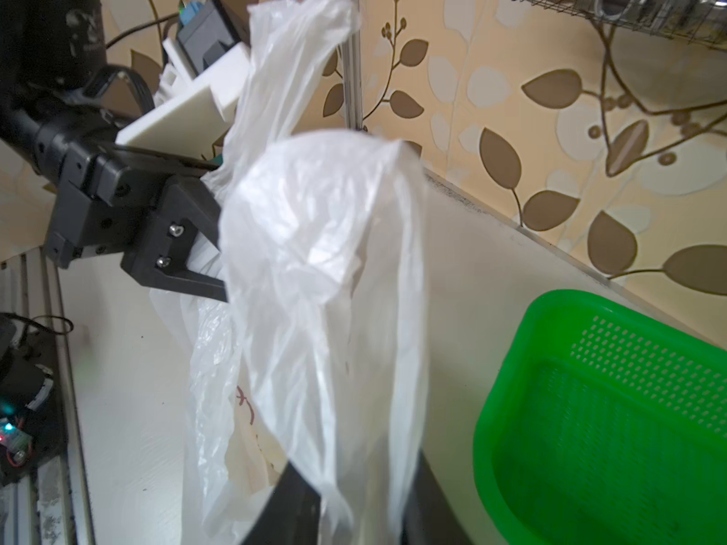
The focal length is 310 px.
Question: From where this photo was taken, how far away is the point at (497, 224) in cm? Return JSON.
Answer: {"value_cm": 59.7}

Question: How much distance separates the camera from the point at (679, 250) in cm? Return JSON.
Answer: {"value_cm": 43.5}

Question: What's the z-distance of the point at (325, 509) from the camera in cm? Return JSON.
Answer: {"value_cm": 6.5}

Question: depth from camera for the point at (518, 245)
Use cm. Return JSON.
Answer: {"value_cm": 55.8}

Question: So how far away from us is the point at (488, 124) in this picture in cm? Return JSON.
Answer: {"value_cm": 53.9}

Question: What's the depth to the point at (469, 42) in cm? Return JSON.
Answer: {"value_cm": 49.6}

